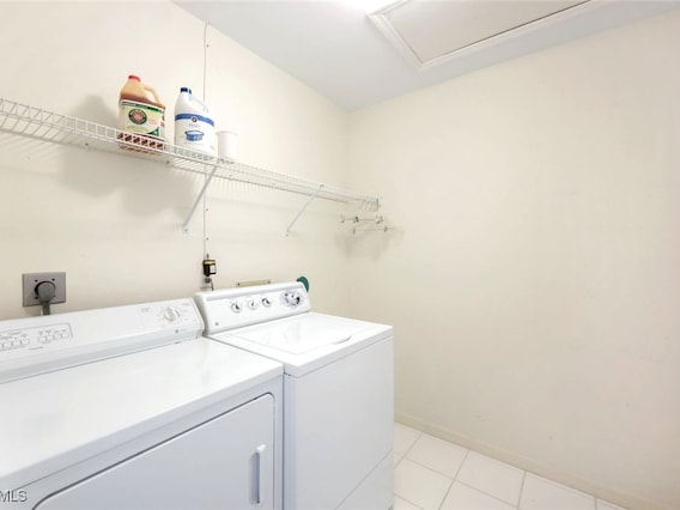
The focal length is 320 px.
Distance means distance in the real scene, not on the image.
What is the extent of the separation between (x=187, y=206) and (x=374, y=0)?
1364 millimetres

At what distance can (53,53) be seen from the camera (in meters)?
1.18

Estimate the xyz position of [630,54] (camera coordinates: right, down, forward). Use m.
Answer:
(1.51, -1.05, 1.73)

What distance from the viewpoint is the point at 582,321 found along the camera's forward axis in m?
1.86

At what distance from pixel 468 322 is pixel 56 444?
85.0 inches

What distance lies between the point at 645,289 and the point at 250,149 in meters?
2.28

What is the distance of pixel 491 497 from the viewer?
1803 mm

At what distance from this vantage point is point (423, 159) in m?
2.41

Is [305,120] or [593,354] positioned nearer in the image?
[593,354]

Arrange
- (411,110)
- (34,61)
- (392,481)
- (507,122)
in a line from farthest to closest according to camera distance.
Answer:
(411,110)
(507,122)
(392,481)
(34,61)

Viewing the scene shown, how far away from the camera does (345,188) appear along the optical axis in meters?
2.78

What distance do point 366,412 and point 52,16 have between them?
2.03 metres

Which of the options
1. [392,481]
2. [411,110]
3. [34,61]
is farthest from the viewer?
[411,110]

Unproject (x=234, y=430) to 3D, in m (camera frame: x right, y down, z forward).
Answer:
(-0.31, 0.51, 0.93)

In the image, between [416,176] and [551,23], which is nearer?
[551,23]

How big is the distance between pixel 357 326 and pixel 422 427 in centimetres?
133

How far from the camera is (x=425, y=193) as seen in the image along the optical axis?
2.40 m

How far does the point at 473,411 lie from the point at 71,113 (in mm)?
2739

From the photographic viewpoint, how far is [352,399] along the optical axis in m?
1.32

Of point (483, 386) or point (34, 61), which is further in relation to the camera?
point (483, 386)

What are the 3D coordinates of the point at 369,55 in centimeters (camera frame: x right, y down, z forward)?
(18, -123, 199)

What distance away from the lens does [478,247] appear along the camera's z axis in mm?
2185

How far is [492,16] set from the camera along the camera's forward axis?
1.67 metres
